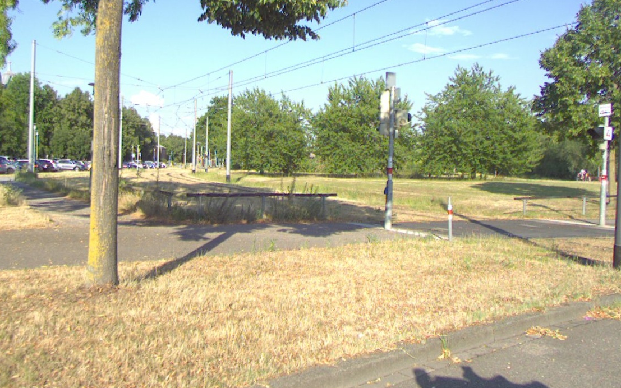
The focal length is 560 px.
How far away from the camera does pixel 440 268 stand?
8.18 m

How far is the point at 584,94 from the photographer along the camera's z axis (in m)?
23.5

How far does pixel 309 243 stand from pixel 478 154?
4114cm

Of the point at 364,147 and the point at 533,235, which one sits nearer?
the point at 533,235

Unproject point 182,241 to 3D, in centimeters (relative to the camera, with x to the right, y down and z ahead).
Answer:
(-236, 84, 1004)

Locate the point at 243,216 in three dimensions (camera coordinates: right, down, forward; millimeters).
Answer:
(-1752, 549, 14336)

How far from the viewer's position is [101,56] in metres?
5.27

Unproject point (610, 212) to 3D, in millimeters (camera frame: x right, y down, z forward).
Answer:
(10281, 603, 21187)

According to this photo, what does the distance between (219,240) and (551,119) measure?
1934 centimetres

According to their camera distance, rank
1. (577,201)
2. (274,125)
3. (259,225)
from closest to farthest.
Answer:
(259,225) < (577,201) < (274,125)

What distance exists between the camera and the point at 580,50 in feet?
75.7

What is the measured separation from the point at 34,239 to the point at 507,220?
1420 cm

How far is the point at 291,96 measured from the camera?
5737 centimetres

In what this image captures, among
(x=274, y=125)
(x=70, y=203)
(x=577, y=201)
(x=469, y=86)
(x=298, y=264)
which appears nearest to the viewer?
(x=298, y=264)

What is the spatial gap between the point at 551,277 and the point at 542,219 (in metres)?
12.0

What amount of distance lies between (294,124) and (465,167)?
51.0 ft

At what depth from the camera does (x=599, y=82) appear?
80.1ft

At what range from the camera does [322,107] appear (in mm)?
53366

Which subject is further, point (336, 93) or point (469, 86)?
point (336, 93)

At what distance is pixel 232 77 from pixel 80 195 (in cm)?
2683

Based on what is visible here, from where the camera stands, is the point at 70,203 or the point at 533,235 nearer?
the point at 533,235

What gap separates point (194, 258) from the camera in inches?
322

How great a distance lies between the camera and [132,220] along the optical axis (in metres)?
13.1
